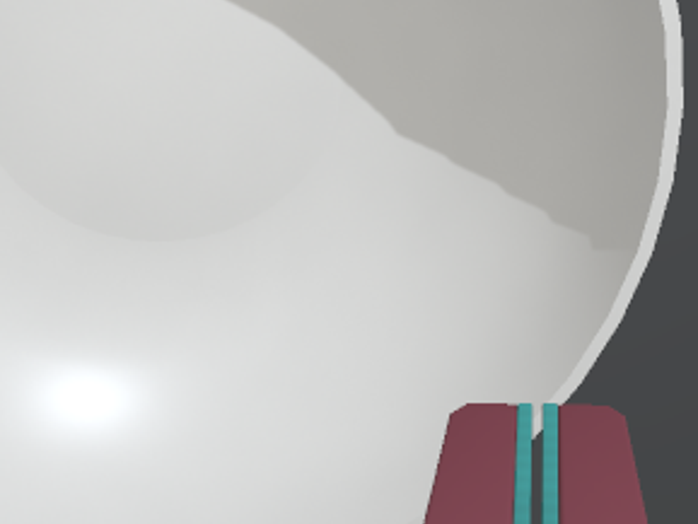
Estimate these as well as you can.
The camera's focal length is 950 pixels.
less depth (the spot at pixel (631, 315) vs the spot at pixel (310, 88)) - the spot at pixel (310, 88)
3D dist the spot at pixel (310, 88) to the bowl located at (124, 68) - 3.2 cm
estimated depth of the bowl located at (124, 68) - 17.3 cm
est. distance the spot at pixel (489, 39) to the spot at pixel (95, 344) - 9.1 cm
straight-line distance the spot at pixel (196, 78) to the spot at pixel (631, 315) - 11.9 cm
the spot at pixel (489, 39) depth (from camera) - 17.2 cm
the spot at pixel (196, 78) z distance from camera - 17.6 cm
